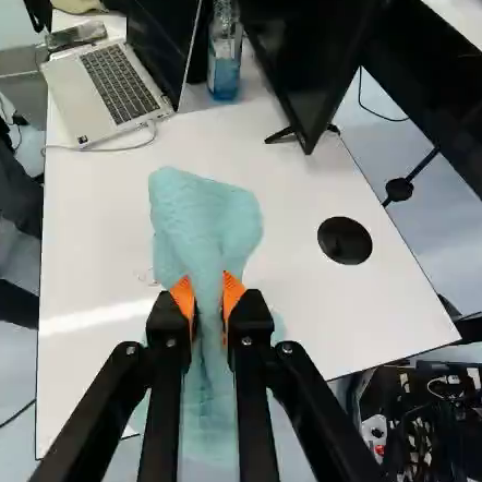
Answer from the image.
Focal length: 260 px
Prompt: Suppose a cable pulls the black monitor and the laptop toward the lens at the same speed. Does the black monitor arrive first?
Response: yes

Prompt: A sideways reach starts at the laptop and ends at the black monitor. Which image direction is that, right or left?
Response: right

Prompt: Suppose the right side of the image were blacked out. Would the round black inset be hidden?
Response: yes

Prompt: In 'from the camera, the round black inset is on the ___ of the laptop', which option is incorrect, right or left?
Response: left

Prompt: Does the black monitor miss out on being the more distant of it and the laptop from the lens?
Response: yes

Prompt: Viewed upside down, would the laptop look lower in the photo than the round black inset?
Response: yes

